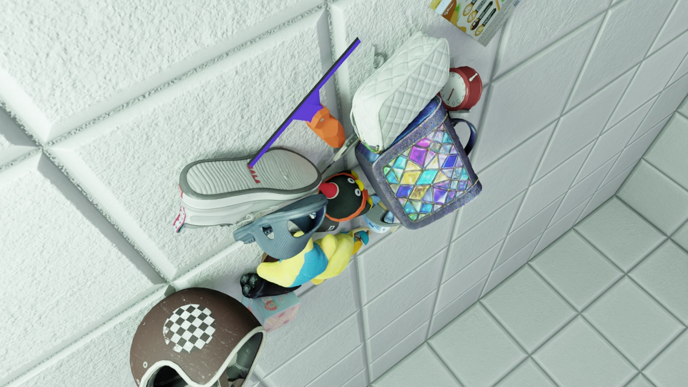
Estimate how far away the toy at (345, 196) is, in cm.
95.5
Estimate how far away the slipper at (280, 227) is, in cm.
82.2
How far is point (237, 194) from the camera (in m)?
0.752
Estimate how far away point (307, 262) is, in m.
0.986
